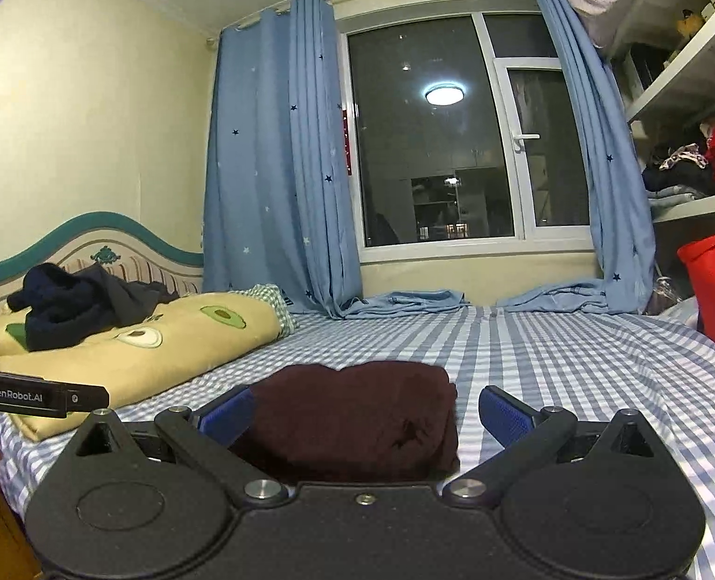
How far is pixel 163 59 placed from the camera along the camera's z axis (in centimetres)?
151.5

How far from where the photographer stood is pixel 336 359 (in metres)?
0.88

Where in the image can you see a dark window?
[432, 137]

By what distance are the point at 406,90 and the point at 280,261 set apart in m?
1.18

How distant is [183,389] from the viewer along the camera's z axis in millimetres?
694

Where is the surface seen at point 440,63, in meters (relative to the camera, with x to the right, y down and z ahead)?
(0.453, -1.287, 1.629)

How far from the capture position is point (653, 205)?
3.254 ft

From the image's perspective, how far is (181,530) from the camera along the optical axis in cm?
4.0

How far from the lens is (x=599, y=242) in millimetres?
1188

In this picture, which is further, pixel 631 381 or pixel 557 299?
pixel 557 299

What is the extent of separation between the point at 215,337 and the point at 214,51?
2.13 m

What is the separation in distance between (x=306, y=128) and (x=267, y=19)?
949mm

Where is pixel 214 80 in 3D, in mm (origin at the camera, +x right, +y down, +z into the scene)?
(-916, -1346, 1807)

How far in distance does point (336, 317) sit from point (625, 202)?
4.466 feet

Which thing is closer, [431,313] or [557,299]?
[557,299]

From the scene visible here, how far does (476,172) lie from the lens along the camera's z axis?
5.348 ft

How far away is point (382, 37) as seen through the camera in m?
1.72

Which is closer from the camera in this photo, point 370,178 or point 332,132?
point 332,132
